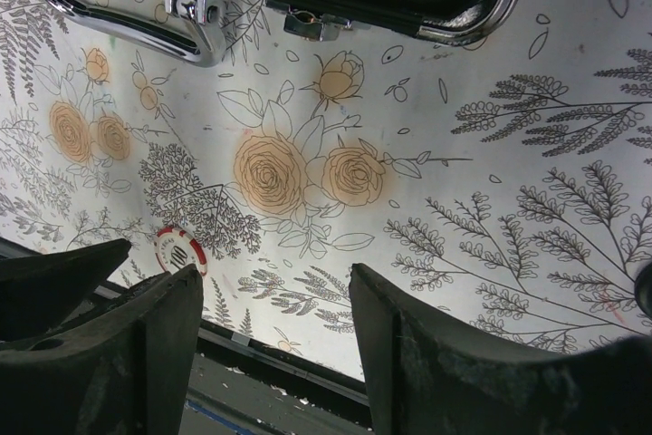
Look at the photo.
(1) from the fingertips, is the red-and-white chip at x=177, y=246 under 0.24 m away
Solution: Yes.
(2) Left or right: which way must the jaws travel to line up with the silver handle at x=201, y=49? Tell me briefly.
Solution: Left, I think.
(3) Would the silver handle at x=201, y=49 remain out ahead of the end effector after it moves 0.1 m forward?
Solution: No.
